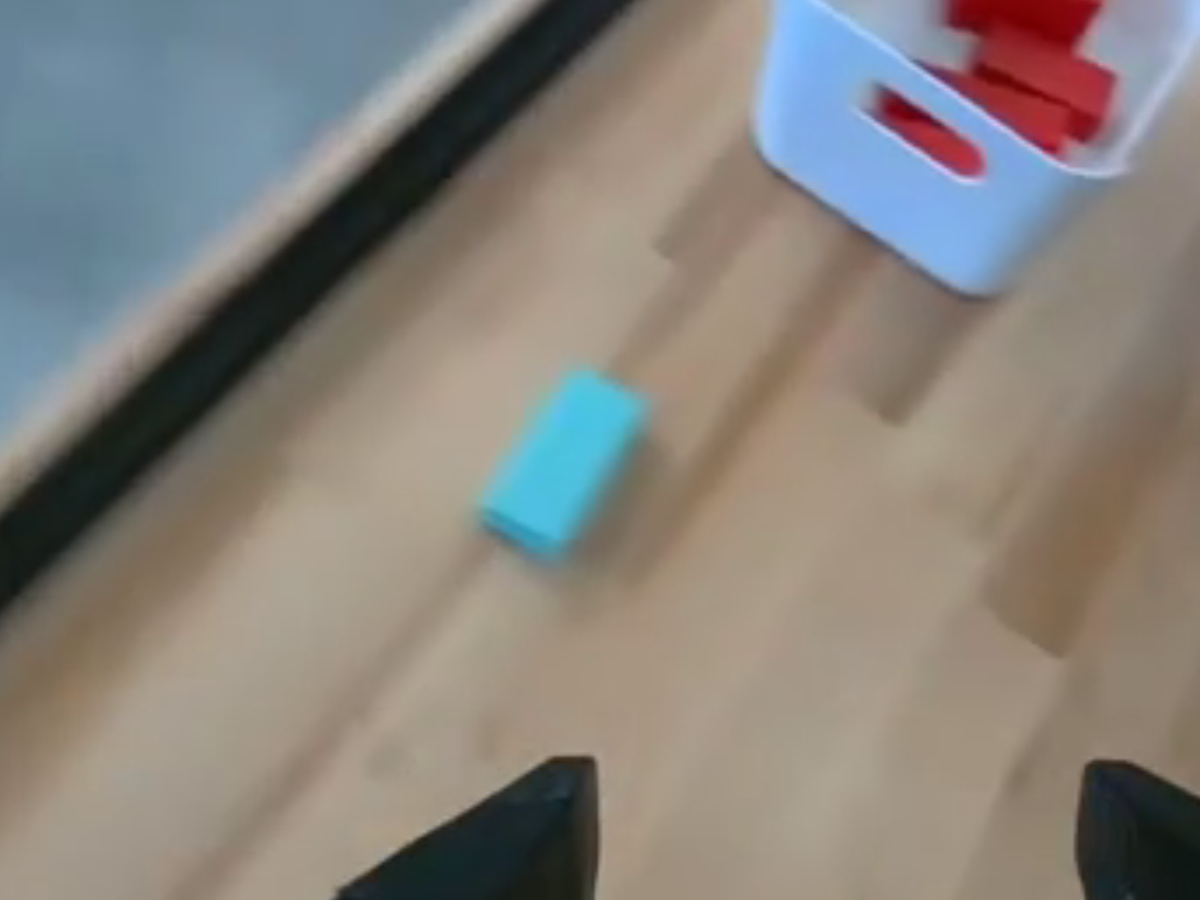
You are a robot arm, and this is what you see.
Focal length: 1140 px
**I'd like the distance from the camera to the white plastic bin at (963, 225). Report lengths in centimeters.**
Maybe 41.2 centimeters.

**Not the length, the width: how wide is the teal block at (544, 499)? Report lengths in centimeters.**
I'd estimate 3.2 centimeters.

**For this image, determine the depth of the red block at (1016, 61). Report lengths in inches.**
I'd estimate 18.6 inches.

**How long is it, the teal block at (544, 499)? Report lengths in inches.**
My estimate is 2.5 inches.

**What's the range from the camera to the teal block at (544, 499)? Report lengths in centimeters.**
About 35.7 centimeters.

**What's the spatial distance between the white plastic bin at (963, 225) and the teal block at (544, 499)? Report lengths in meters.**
Approximately 0.185 meters.

